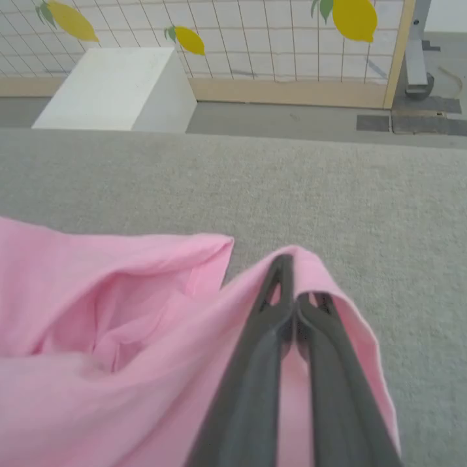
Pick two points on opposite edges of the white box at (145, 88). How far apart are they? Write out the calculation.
True size ≈ 27.7 cm
Opposite edges: (60, 86), (192, 90)
Apparent size = √((192 − 60)² + (90 − 86)²) = 132 px
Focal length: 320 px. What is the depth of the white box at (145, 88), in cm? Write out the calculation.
Depth = focal length × true size ÷ apparent size = 320 × 27.7 ÷ 132 = 67.2 cm
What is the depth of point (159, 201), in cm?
22.0
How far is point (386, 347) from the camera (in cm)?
15.7
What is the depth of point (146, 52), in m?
0.698
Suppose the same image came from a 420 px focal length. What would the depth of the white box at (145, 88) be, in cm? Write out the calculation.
Depth = focal length × true size ÷ apparent size = 420 × 27.7 ÷ 132 = 88.1 cm
